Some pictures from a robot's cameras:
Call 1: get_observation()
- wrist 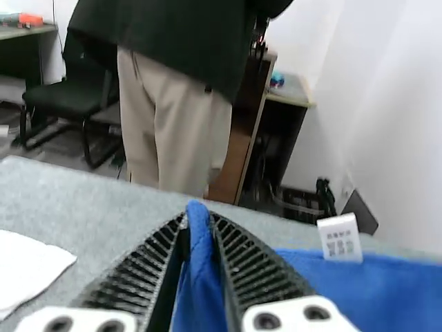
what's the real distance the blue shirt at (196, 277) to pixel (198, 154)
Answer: 69.2 cm
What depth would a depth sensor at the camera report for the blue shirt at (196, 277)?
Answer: 11.5 cm
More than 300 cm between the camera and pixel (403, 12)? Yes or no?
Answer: no
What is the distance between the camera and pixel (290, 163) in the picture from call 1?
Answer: 157.5 cm
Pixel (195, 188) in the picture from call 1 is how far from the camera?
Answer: 86.2 cm
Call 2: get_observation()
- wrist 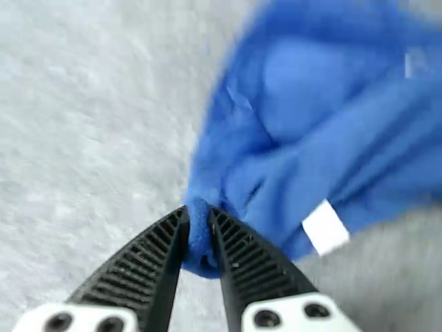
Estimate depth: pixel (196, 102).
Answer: 17.7 cm
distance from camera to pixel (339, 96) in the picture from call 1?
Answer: 139.9 cm
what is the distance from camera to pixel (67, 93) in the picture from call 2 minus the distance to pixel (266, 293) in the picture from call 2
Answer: 10.3 cm
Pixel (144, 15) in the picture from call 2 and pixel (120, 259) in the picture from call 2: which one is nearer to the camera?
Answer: pixel (120, 259) in the picture from call 2
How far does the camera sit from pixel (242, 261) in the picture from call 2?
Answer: 9.5 cm
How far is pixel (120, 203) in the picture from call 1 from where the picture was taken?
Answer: 62.8 cm
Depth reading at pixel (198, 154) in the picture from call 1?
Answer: 80.3 cm
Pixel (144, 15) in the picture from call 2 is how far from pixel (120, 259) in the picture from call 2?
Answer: 13.6 cm
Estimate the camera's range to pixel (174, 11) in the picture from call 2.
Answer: 17.2 cm
